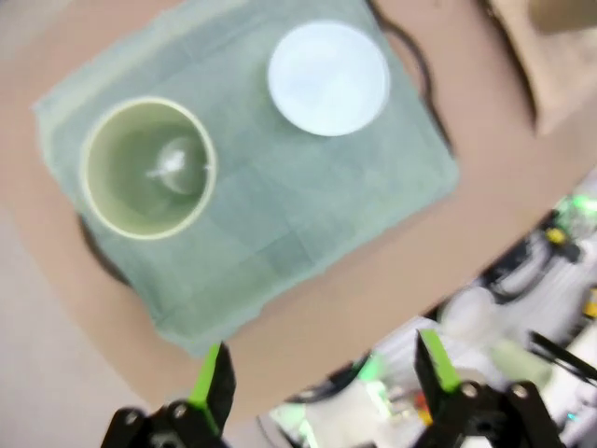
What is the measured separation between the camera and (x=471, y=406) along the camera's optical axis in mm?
81

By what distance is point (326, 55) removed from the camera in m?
0.29

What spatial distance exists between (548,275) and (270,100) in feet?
2.48

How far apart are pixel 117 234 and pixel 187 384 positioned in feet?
0.71

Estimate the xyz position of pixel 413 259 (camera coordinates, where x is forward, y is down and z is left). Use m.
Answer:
(0.418, 0.038, -0.148)

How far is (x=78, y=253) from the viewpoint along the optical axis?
34.6 centimetres

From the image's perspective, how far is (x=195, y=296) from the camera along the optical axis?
370 millimetres

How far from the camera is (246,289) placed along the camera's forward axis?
1.215 feet

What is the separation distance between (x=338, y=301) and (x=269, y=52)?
0.30m

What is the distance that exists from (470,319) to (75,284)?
0.66 m

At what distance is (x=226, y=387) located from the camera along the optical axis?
12.0 centimetres

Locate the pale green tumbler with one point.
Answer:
(147, 169)

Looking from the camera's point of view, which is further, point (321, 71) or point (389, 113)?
point (389, 113)

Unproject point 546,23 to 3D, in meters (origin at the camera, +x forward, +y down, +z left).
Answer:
(0.334, -0.305, -0.368)

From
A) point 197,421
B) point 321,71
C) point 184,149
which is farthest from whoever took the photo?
point 184,149

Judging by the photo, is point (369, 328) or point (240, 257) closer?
point (240, 257)

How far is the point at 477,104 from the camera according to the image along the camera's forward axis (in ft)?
1.26

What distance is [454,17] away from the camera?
13.97 inches
